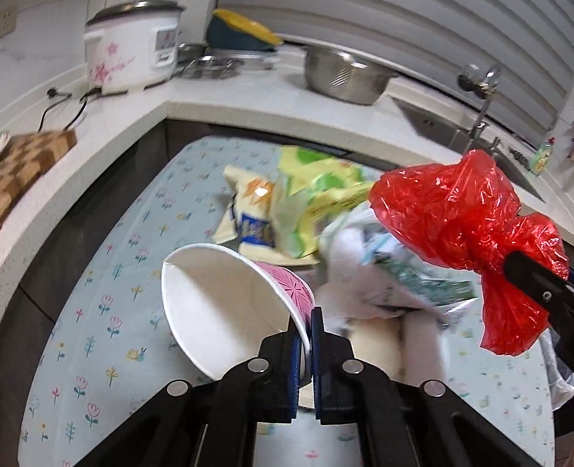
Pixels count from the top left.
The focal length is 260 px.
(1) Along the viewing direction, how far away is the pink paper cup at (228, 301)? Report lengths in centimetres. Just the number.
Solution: 13.4
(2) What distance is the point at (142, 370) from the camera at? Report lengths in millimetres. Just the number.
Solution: 194
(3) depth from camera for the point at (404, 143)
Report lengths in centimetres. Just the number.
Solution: 48.7
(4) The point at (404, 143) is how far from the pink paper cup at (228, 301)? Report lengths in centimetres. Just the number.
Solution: 49.9
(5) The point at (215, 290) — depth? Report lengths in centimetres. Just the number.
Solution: 13.6
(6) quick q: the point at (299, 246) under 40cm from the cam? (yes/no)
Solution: Yes.
